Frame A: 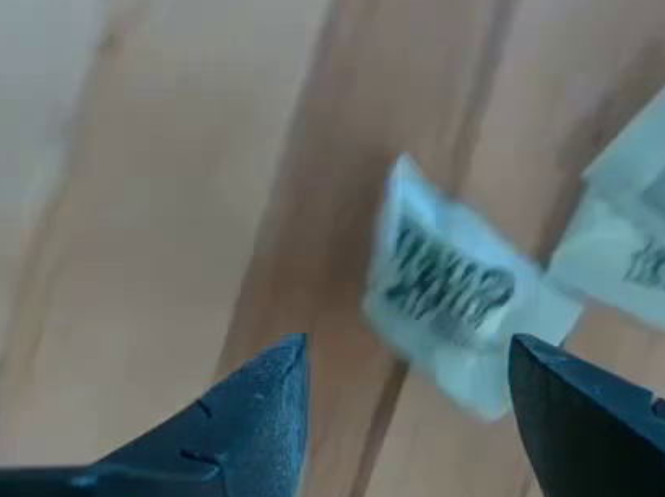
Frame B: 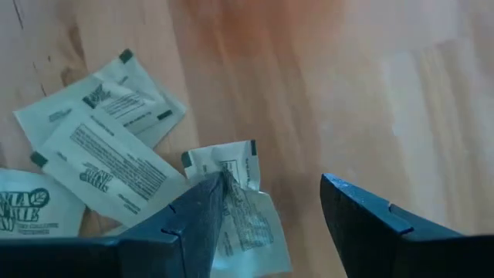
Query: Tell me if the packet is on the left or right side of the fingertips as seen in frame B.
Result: left
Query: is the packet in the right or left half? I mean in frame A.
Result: right
